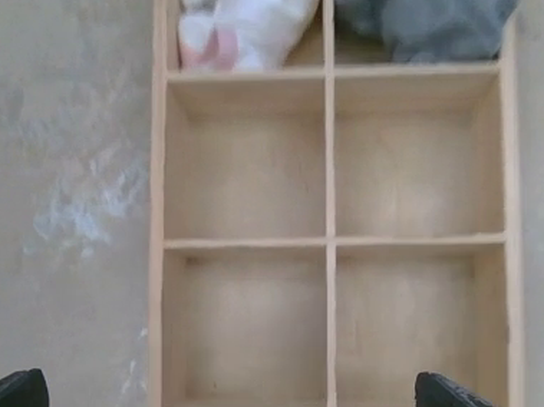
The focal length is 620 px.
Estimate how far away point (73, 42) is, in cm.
34.2
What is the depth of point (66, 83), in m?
0.340
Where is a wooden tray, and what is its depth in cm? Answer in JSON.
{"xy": [363, 270], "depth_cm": 31.9}
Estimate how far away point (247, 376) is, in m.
0.320
